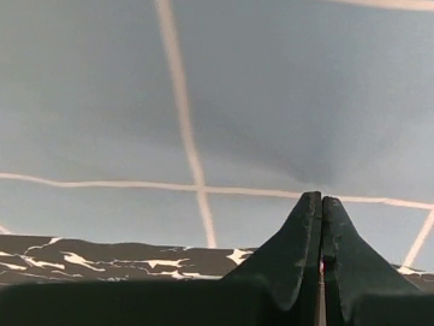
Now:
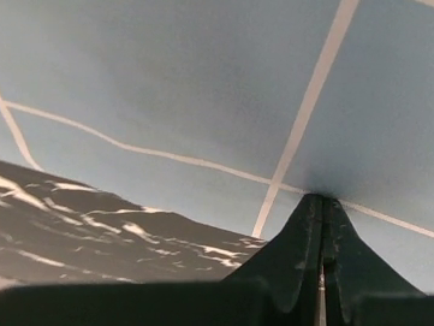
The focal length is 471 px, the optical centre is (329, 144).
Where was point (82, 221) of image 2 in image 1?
[25, 265]
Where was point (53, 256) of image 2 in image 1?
hidden
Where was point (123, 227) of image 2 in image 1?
[65, 260]
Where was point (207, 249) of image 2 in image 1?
[151, 264]
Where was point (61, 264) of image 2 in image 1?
hidden
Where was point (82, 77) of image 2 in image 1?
out of view
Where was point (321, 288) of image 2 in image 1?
on the gripper
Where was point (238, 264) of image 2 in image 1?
[188, 274]
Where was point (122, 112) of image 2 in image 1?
out of view
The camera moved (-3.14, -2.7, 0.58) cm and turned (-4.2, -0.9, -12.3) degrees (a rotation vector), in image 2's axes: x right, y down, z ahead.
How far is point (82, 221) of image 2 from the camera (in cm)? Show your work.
Match in image 1: (25, 265)
Lens distortion: too large to triangulate
Estimated depth: about 21.7 cm
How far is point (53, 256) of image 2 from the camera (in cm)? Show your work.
Match in image 1: hidden, so can't triangulate
Estimated depth: about 28.9 cm
